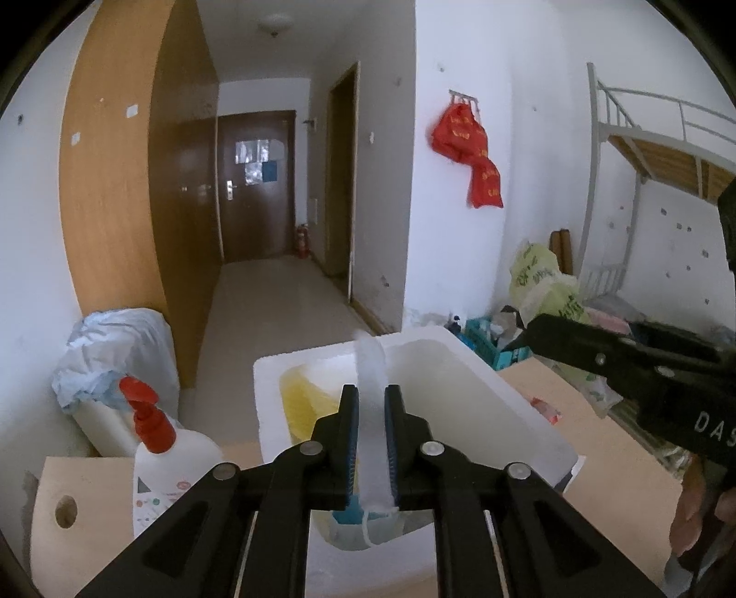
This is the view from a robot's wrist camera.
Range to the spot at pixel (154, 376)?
0.95 meters

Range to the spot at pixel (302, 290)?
2.66 meters

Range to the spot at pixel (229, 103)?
2.45 meters

